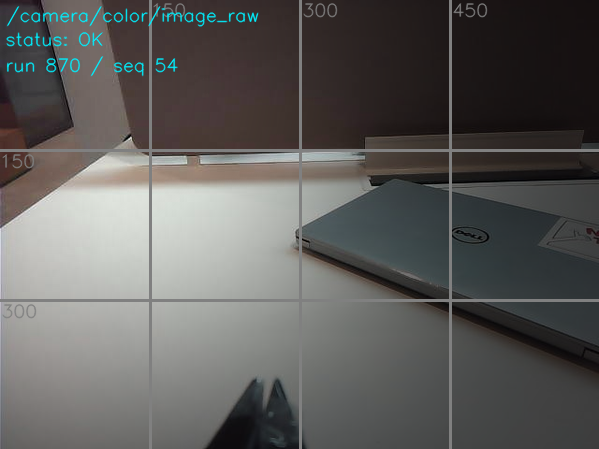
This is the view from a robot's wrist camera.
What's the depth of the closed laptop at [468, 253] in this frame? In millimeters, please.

about 436mm

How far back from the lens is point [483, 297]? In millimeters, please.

about 368mm

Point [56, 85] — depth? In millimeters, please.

about 4249mm

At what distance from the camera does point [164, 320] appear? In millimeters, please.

about 392mm

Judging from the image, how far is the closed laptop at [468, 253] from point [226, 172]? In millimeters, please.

about 475mm

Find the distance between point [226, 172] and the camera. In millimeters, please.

about 771mm

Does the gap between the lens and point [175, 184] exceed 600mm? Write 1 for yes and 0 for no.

1

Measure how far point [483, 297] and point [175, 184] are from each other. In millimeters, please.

about 535mm

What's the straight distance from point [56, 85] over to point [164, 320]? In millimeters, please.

about 4761mm

